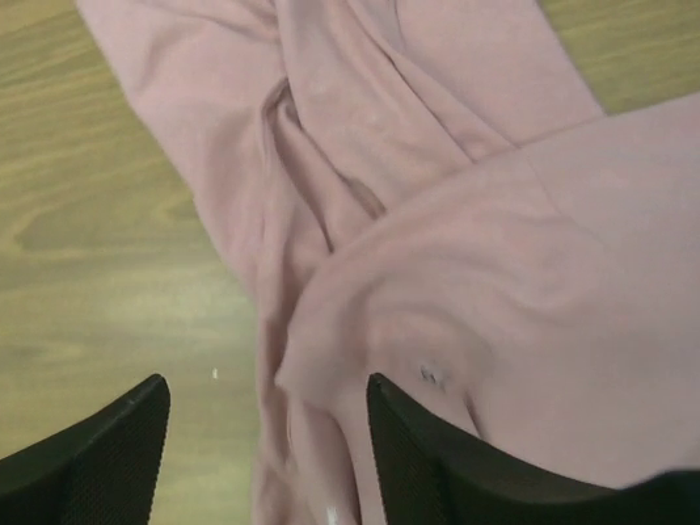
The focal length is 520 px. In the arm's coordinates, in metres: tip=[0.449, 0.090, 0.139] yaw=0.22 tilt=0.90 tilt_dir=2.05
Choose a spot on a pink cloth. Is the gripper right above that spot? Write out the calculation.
Pink cloth: at (400, 197)
Where the gripper would land: (336, 357)
Offset right in the image ≈ 0.028 m
Offset up in the image ≈ 0.077 m
Image right, in the arm's axes = (cos(yaw), sin(yaw)) = (cos(0.22), sin(0.22)) = (0.976, 0.218)
Image up, in the arm's axes = (-sin(yaw), cos(yaw)) = (-0.218, 0.976)
Move = offset right · image right + offset up · image up = 0.028 · (0.976, 0.218) + 0.077 · (-0.218, 0.976) = (0.011, 0.081) m
New position = tip + move = (0.449, 0.090) + (0.011, 0.081) = (0.460, 0.171) m
Distance to move = √(0.011² + 0.081²) = 0.082 m
Lined up (within 0.02 m)? 0.082 ≥ 0.02, so no
